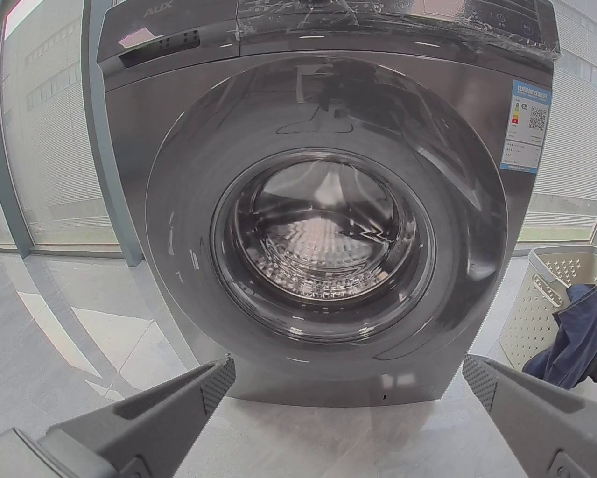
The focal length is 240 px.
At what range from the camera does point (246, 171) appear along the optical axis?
0.909 ft

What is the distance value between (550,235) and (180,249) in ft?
5.968

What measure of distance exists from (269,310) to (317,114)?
12.24 inches

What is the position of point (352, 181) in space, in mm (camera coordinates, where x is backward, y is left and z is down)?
(-274, -62, -67)

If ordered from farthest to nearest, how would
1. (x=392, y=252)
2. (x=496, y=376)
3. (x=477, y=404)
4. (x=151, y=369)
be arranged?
1. (x=151, y=369)
2. (x=477, y=404)
3. (x=392, y=252)
4. (x=496, y=376)

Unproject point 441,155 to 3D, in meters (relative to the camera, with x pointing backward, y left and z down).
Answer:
(-0.205, -0.139, -0.084)

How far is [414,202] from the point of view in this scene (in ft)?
0.838

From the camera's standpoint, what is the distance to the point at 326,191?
11.50 inches

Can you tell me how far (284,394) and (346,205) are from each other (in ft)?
1.590

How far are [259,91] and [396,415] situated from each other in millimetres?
710

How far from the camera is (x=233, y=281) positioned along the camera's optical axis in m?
0.374

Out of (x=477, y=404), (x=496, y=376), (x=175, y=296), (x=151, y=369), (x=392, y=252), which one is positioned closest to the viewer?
(x=496, y=376)

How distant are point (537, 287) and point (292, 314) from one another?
2.016 feet

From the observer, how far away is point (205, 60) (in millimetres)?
225

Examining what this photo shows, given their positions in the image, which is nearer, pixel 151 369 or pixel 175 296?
pixel 175 296

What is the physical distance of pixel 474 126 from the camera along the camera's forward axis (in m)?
0.210

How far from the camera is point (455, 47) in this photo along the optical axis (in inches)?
6.81

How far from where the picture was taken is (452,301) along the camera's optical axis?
0.285 meters

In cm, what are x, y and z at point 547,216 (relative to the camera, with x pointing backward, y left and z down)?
(-95.2, -142.6, -13.6)

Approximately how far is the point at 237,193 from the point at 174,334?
2.456 ft

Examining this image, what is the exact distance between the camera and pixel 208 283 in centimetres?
35.3

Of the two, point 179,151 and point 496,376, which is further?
point 179,151

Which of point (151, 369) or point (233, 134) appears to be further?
point (151, 369)
